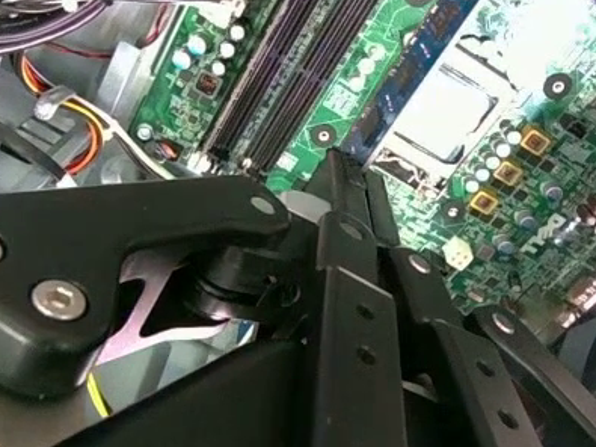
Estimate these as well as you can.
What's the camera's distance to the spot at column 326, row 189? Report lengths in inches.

Approx. 6.0 in

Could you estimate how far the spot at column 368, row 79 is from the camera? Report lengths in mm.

Approx. 268 mm

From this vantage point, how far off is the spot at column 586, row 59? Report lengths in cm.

Approx. 25.6 cm

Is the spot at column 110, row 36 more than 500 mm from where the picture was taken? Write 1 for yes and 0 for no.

0

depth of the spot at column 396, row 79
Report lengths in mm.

Approx. 192 mm

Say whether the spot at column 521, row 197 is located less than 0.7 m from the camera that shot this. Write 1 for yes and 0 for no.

1

